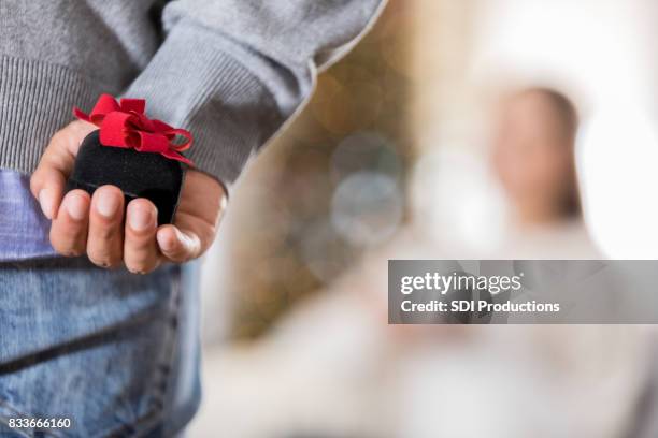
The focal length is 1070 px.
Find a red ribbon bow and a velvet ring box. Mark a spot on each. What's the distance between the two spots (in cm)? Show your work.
Red ribbon bow: at (134, 128), depth ≈ 51.4 cm
Velvet ring box: at (131, 156), depth ≈ 51.3 cm
Difference in the image plane ≈ 1.4 cm
Depth difference = 51.4 − 51.3 = 0.1 cm
Total distance = √(difference in the image plane² + depth difference²) = √(1.4² + 0.1²) = 1.4 cm
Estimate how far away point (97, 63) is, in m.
0.557
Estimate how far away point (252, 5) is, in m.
0.561
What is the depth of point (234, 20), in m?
0.559
